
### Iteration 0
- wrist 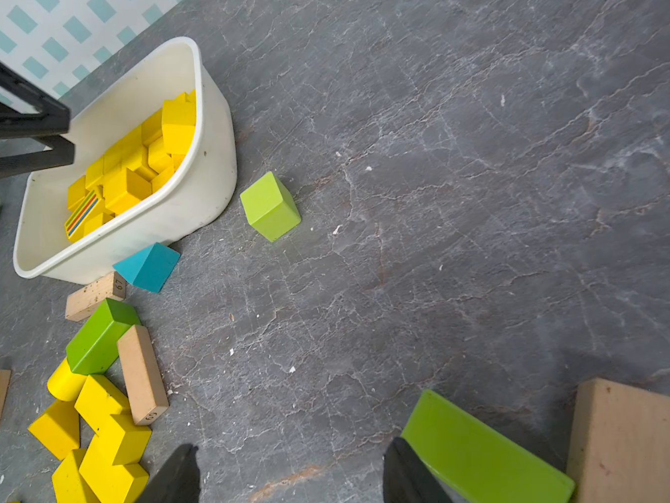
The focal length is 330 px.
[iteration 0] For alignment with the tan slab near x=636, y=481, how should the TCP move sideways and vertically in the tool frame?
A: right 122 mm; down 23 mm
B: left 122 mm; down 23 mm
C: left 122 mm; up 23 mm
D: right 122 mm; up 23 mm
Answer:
A

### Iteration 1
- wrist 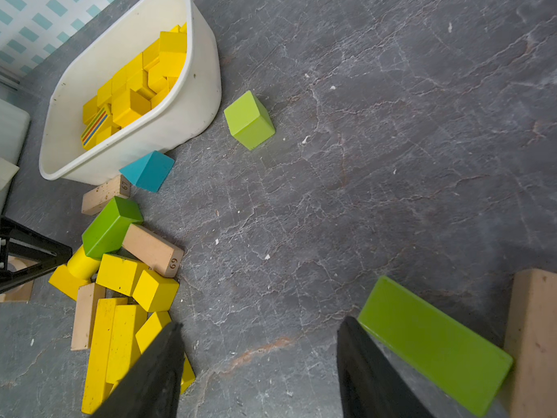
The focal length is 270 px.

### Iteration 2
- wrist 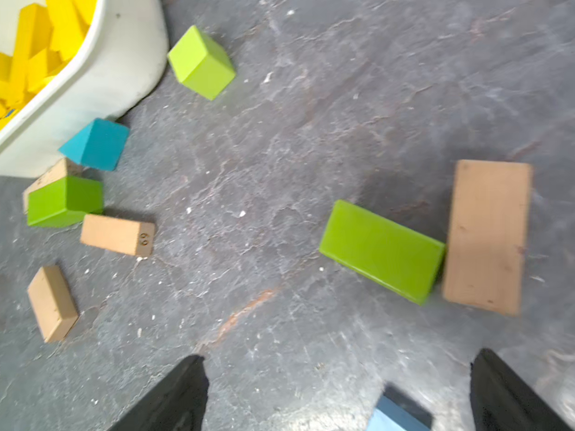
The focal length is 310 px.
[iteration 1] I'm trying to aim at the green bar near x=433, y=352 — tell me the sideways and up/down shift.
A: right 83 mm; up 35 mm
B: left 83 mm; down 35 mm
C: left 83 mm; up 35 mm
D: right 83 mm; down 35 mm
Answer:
D
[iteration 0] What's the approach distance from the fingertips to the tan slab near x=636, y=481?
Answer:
13 mm
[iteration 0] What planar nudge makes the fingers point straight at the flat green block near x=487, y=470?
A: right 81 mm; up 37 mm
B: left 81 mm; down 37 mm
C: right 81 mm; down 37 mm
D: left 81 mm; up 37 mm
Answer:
C
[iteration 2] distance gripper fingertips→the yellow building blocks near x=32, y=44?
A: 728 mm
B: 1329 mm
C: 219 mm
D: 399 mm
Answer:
D
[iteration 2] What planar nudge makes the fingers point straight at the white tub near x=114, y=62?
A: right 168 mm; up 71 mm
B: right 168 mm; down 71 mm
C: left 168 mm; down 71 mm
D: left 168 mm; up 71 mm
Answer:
D
